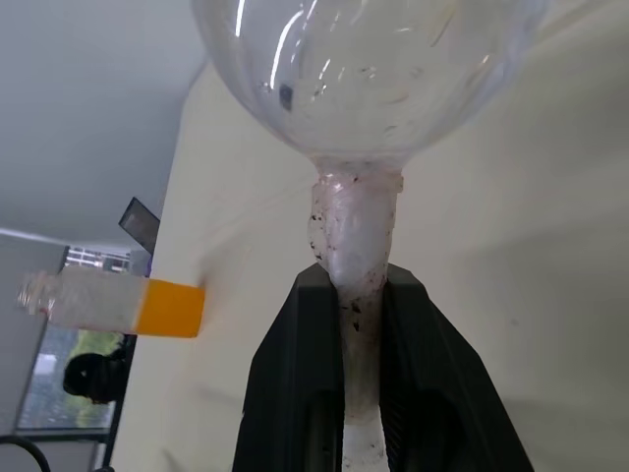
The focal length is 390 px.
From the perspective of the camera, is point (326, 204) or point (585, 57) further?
point (585, 57)

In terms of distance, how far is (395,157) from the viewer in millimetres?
77

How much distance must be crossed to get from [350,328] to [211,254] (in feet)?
1.170

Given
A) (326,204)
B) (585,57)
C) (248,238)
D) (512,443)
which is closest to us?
(512,443)

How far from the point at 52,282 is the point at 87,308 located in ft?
0.120

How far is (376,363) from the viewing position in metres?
0.080

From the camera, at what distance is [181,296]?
390mm

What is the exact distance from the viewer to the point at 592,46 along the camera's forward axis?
0.129 metres

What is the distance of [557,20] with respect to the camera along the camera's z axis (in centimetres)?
14.1

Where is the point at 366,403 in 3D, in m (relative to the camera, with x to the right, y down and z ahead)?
(0.012, 0.035, 0.082)

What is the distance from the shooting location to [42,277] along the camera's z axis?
32.9 centimetres

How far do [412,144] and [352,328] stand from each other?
4.0 centimetres

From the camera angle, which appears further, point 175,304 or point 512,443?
point 175,304

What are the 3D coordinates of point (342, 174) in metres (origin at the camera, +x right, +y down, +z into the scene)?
(0.006, -0.012, 0.074)

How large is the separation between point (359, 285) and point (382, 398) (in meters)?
0.024

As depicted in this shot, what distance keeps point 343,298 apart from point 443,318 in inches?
0.75

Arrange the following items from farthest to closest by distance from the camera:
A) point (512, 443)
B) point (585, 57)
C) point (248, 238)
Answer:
point (248, 238) → point (585, 57) → point (512, 443)

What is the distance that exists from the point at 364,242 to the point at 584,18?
129mm

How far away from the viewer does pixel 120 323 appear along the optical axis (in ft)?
1.187

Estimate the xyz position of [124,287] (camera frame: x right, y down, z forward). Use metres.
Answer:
(-0.176, 0.048, 0.365)

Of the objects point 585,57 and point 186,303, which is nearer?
point 585,57

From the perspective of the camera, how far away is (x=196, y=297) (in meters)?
0.398

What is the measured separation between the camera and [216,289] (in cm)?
37.8
